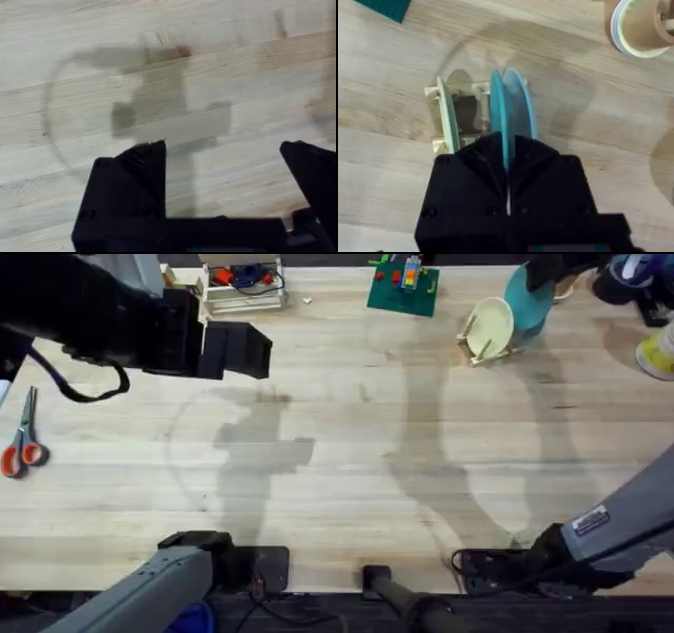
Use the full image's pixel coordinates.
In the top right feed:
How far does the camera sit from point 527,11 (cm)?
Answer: 31.5 centimetres
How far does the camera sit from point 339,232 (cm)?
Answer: 35.2 centimetres
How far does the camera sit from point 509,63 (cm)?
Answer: 32.7 centimetres
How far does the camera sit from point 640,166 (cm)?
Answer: 38.3 centimetres
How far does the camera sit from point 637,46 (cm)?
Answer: 30.8 centimetres
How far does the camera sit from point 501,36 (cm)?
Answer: 31.8 centimetres
